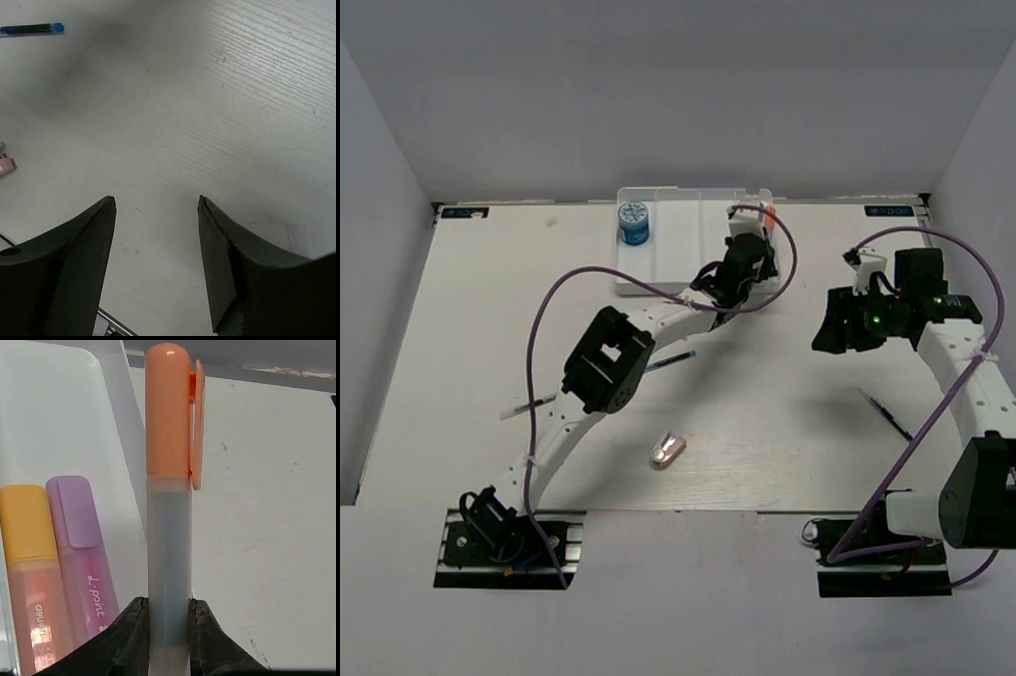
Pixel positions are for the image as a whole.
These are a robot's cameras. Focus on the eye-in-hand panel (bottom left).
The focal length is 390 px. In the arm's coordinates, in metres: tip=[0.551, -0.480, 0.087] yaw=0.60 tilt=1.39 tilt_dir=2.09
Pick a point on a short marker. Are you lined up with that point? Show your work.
Short marker: pixel (169, 510)
Where the gripper would land if it went straight down: (170, 607)
Offset right in the image ≈ -0.015 m
Offset up in the image ≈ 0.019 m
Image right, in the arm's axes = (cos(yaw), sin(yaw)) = (cos(0.60), sin(0.60)) = (0.825, 0.565)
Image up, in the arm's axes = (-sin(yaw), cos(yaw)) = (-0.565, 0.825)
Move = offset right × image right + offset up × image up = -0.015 × (0.825, 0.565) + 0.019 × (-0.565, 0.825) = (-0.023, 0.007) m
Goal = tip + move = (0.551, -0.480) + (-0.023, 0.007) = (0.528, -0.473) m
Length of the move = √((-0.023)² + 0.007²) = 0.024 m
Lined up (within 0.02 m)? 0.024 ≥ 0.02, so no
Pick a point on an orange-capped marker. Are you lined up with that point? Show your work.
Orange-capped marker: pixel (30, 575)
Where the gripper would land if it went straight down: (170, 607)
Offset right in the image ≈ -0.050 m
Offset up in the image ≈ 0.024 m
Image right, in the arm's axes = (cos(yaw), sin(yaw)) = (cos(0.60), sin(0.60)) = (0.825, 0.565)
Image up, in the arm's axes = (-sin(yaw), cos(yaw)) = (-0.565, 0.825)
Move = offset right × image right + offset up × image up = -0.050 × (0.825, 0.565) + 0.024 × (-0.565, 0.825) = (-0.055, -0.008) m
Goal = tip + move = (0.551, -0.480) + (-0.055, -0.008) = (0.496, -0.488) m
Length of the move = √((-0.055)² + (-0.008)²) = 0.056 m
Lined up (within 0.02 m)? 0.056 ≥ 0.02, so no
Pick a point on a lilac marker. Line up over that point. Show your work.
Lilac marker: pixel (82, 560)
Where the gripper would land if it went straight down: (170, 607)
Offset right in the image ≈ -0.028 m
Offset up in the image ≈ 0.036 m
Image right, in the arm's axes = (cos(yaw), sin(yaw)) = (cos(0.60), sin(0.60)) = (0.825, 0.565)
Image up, in the arm's axes = (-sin(yaw), cos(yaw)) = (-0.565, 0.825)
Move = offset right × image right + offset up × image up = -0.028 × (0.825, 0.565) + 0.036 × (-0.565, 0.825) = (-0.043, 0.014) m
Goal = tip + move = (0.551, -0.480) + (-0.043, 0.014) = (0.508, -0.466) m
Length of the move = √((-0.043)² + 0.014²) = 0.045 m
Lined up already (within 0.02 m)? 0.045 ≥ 0.02, so no
